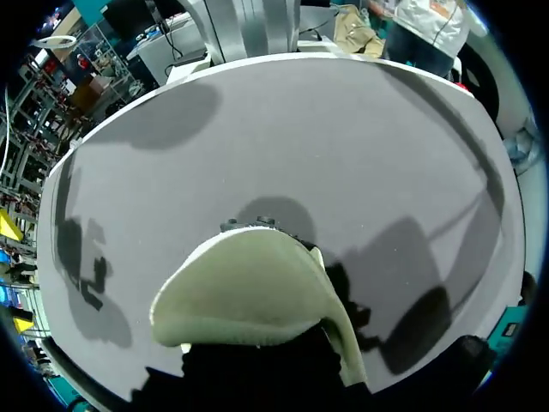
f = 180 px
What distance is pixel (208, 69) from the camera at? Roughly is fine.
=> Depth: 10 in.
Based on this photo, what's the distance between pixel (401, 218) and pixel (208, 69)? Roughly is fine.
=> Somewhere around 14 in.
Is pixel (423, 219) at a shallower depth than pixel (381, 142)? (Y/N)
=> Y
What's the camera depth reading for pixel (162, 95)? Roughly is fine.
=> 9 in, roughly.
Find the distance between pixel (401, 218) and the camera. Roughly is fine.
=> Roughly 6 in from the viewpoint.
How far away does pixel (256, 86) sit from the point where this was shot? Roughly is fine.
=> It's 8 in away.
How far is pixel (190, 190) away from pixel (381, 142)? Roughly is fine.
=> My estimate is 8 in.
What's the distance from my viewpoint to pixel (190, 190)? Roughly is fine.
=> Roughly 7 in from the viewpoint.
